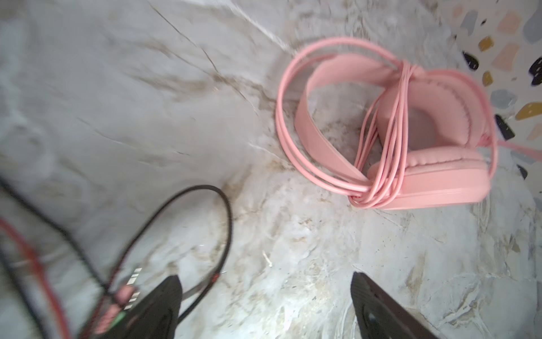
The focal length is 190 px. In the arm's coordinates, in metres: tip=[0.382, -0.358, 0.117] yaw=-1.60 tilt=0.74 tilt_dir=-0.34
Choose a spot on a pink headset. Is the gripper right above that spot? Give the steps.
Pink headset: pixel (441, 174)
Where the gripper would land: (237, 256)
Error right in the picture ~ 0.157 m
Error up in the picture ~ 0.067 m
Picture right, in the arm's axes = (cos(yaw), sin(yaw)) = (cos(-1.60), sin(-1.60)) = (-0.029, -1.000)
Picture up, in the arm's axes = (-sin(yaw), cos(yaw)) = (1.000, -0.029)
Move = error right * picture right + error up * picture up = 0.157 * (-0.029, -1.000) + 0.067 * (1.000, -0.029) = (0.062, -0.159) m
Target = tip + move = (0.382, -0.358) + (0.062, -0.159) = (0.444, -0.517) m
Distance to move = sqrt(0.062**2 + (-0.159)**2) = 0.171 m
Lined up (within 0.02 m)? 0.171 >= 0.02, so no
